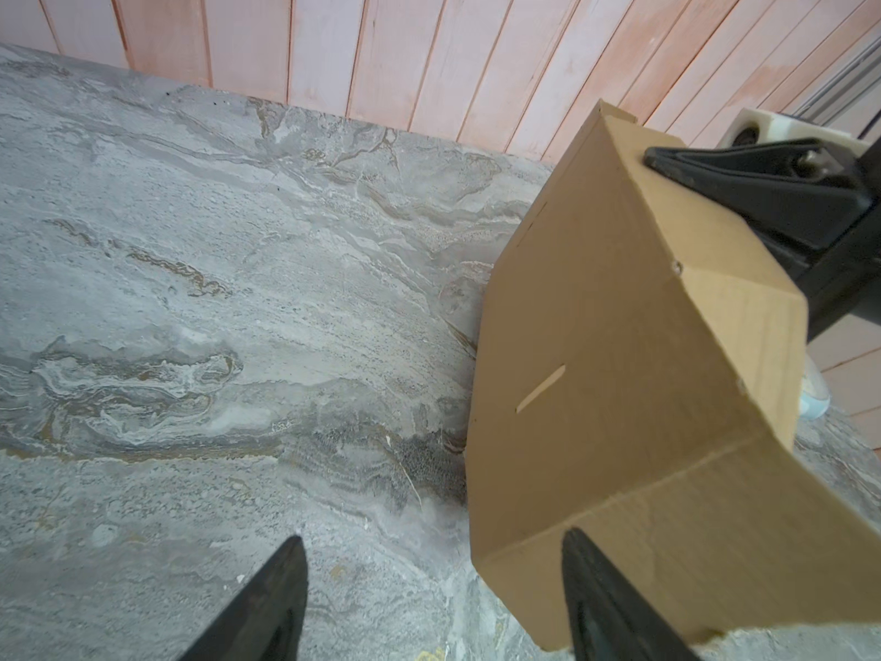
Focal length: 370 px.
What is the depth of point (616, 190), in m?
0.176
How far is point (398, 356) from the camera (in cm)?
30.3
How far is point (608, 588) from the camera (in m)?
0.072
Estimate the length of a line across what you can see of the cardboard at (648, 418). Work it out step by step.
Real span: about 15.8 cm
Opposite edges: (469, 506), (804, 343)
Span in the image = sqrt((804 - 469)^2 + (506 - 343)^2) = 373 px
